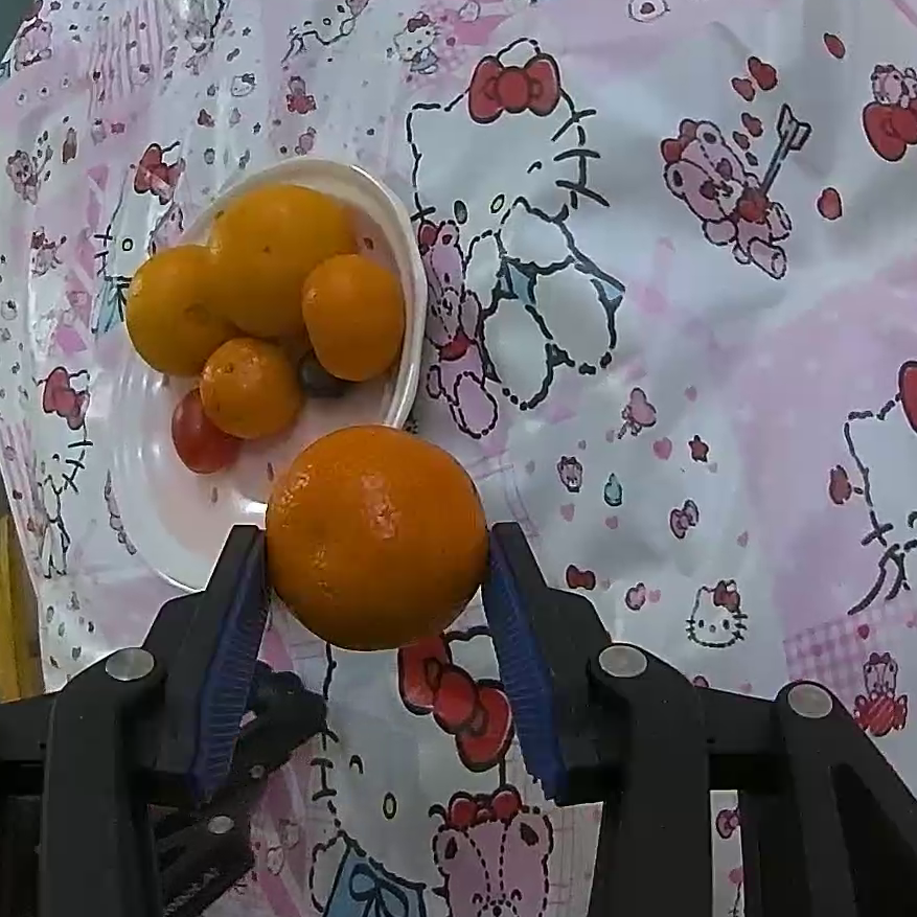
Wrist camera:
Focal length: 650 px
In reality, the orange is 0.04 meters wide.
